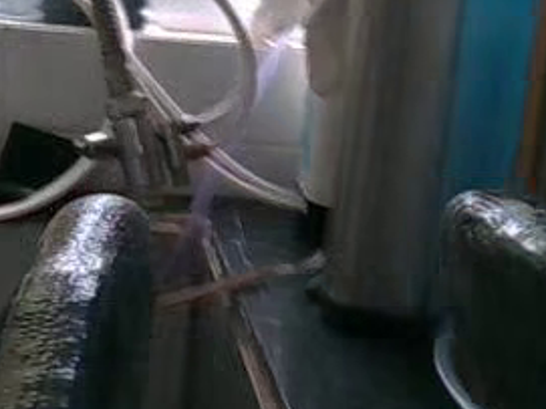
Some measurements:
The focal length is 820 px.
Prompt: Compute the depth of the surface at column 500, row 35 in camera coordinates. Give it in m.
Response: 0.378 metres

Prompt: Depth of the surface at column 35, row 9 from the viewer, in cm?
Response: 59.5 centimetres

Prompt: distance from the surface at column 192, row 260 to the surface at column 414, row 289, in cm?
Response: 20.8 centimetres

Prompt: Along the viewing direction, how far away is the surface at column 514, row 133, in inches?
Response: 15.3 inches

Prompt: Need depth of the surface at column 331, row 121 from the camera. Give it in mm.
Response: 515 millimetres

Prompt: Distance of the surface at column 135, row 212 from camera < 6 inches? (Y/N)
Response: Y

